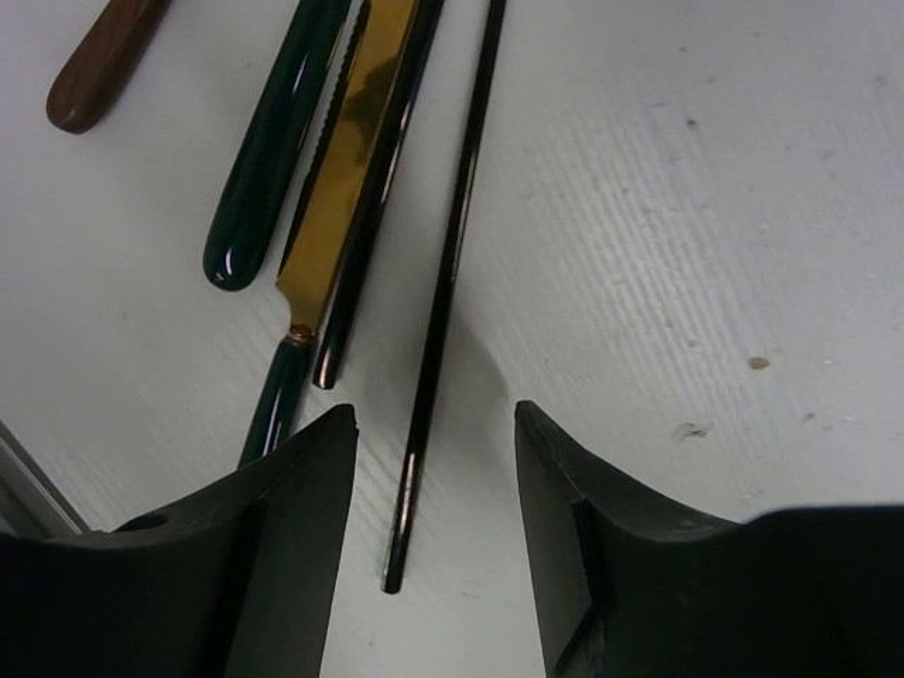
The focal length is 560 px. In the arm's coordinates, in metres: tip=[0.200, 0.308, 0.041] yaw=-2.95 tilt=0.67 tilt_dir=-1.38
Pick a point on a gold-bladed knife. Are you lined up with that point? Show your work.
Gold-bladed knife: at (342, 175)
Spot straight below the gripper: (436, 400)
Offset right in the image ≈ -0.024 m
Offset up in the image ≈ 0.063 m
Image right, in the arm's axes = (cos(yaw), sin(yaw)) = (cos(-2.95), sin(-2.95)) = (-0.982, -0.190)
Image up, in the arm's axes = (-sin(yaw), cos(yaw)) = (0.190, -0.982)
Move = offset right × image right + offset up × image up = -0.024 × (-0.982, -0.190) + 0.063 × (0.190, -0.982) = (0.036, -0.057) m
New position = tip + move = (0.200, 0.308) + (0.036, -0.057) = (0.236, 0.251) m
Length of the move = √(0.036² + (-0.057)²) = 0.067 m
Lined up (within 0.02 m)? 0.067 ≥ 0.02, so no
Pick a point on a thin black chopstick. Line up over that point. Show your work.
Thin black chopstick: at (445, 283)
Spot straight below the gripper: (436, 400)
Offset right in the image ≈ 0.003 m
Offset up in the image ≈ 0.034 m
Image right, in the arm's axes = (cos(yaw), sin(yaw)) = (cos(-2.95), sin(-2.95)) = (-0.982, -0.190)
Image up, in the arm's axes = (-sin(yaw), cos(yaw)) = (0.190, -0.982)
Move = offset right × image right + offset up × image up = 0.003 × (-0.982, -0.190) + 0.034 × (0.190, -0.982) = (0.004, -0.034) m
New position = tip + move = (0.200, 0.308) + (0.004, -0.034) = (0.204, 0.274) m
Length of the move = √(0.004² + (-0.034)²) = 0.034 m
Already lined up (within 0.02 m)? 0.034 ≥ 0.02, so no
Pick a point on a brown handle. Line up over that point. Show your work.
Brown handle: at (99, 72)
Spot straight below the gripper: (436, 400)
Offset right in the image ≈ -0.083 m
Offset up in the image ≈ 0.088 m
Image right, in the arm's axes = (cos(yaw), sin(yaw)) = (cos(-2.95), sin(-2.95)) = (-0.982, -0.190)
Image up, in the arm's axes = (-sin(yaw), cos(yaw)) = (0.190, -0.982)
Move = offset right × image right + offset up × image up = -0.083 × (-0.982, -0.190) + 0.088 × (0.190, -0.982) = (0.098, -0.071) m
New position = tip + move = (0.200, 0.308) + (0.098, -0.071) = (0.298, 0.237) m
Length of the move = √(0.098² + (-0.071)²) = 0.121 m
Already lined up (within 0.02 m)? 0.121 ≥ 0.02, so no
